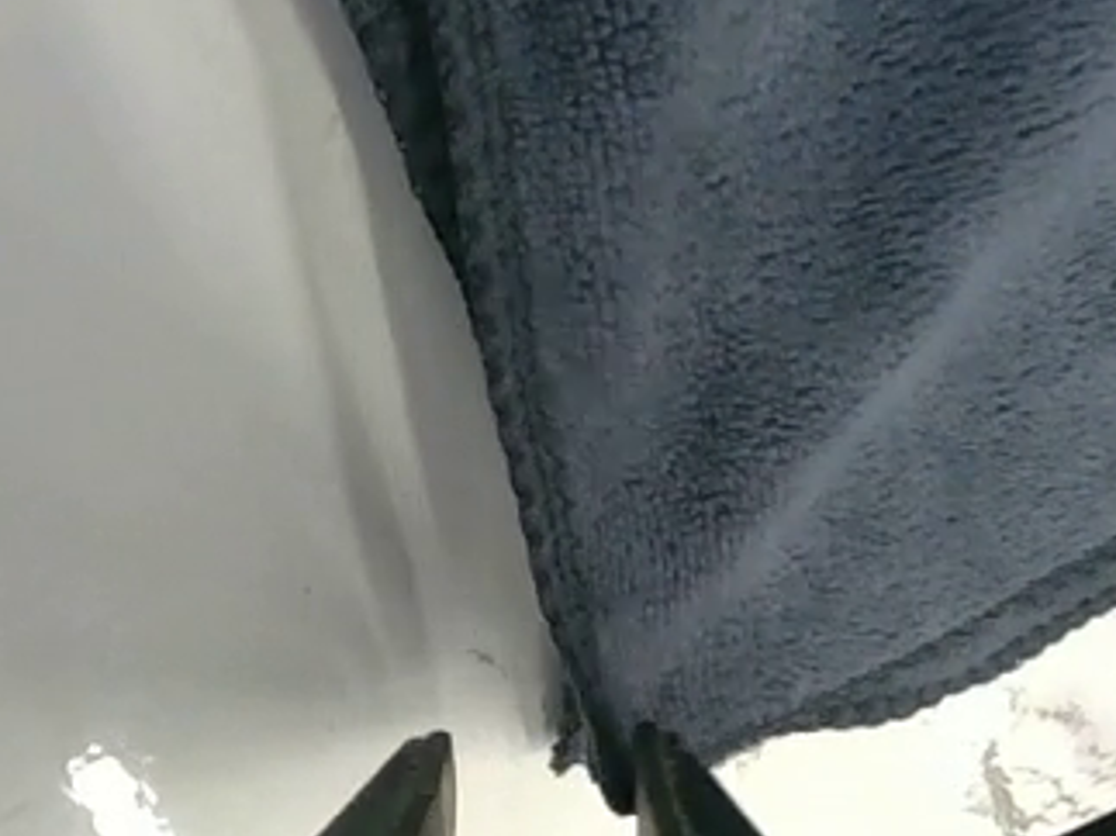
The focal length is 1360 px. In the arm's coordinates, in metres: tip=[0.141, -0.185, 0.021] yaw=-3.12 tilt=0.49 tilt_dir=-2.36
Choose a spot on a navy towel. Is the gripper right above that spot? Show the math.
Navy towel: pixel (989, 188)
Where the gripper would land: (490, 693)
Error right in the image ≈ 0.051 m
Error up in the image ≈ 0.057 m
Image right, in the arm's axes = (cos(yaw), sin(yaw)) = (cos(-3.12), sin(-3.12)) = (-1.000, -0.022)
Image up, in the arm's axes = (-sin(yaw), cos(yaw)) = (0.022, -1.000)
Move = error right * image right + error up * image up = 0.051 * (-1.000, -0.022) + 0.057 * (0.022, -1.000) = (-0.050, -0.058) m
New position = tip + move = (0.141, -0.185) + (-0.050, -0.058) = (0.091, -0.243) m
Length of the move = sqrt((-0.050)^2 + (-0.058)^2) = 0.077 m
Lined up (within 0.02 m)? 0.077 >= 0.02, so no
